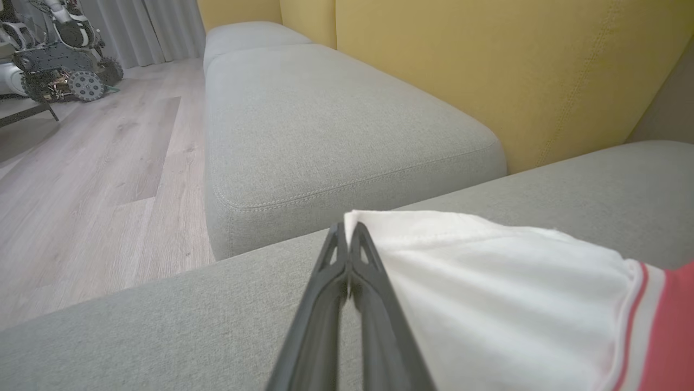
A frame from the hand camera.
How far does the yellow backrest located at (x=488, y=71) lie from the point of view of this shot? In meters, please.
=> 0.554
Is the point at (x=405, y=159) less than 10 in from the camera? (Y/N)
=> N.
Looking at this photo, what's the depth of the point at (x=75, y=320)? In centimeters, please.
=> 21.6
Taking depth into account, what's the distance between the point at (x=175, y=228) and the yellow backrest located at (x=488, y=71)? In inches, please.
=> 36.9
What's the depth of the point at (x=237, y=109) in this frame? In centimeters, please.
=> 58.8
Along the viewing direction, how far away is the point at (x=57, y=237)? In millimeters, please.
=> 787
